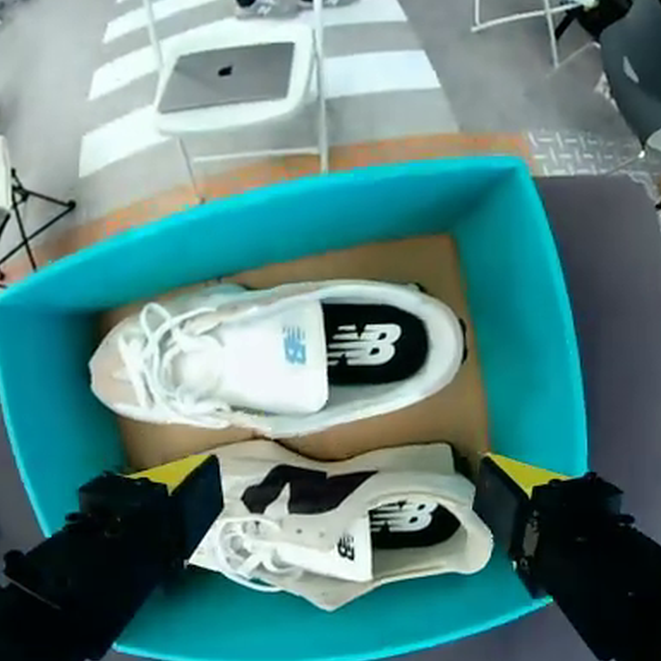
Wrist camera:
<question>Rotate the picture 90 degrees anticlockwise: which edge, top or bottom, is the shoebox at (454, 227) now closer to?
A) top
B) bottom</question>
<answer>A) top</answer>
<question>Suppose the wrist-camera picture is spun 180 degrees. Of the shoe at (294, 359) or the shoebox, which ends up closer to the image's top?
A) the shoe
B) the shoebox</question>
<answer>A) the shoe</answer>
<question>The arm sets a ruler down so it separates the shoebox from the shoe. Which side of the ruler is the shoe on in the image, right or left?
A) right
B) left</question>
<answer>B) left</answer>
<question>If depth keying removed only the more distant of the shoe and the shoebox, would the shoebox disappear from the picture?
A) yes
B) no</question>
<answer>A) yes</answer>
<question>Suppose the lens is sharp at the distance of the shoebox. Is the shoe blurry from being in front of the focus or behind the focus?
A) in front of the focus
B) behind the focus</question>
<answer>A) in front of the focus</answer>
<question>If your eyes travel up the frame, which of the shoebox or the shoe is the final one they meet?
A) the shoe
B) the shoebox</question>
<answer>B) the shoebox</answer>
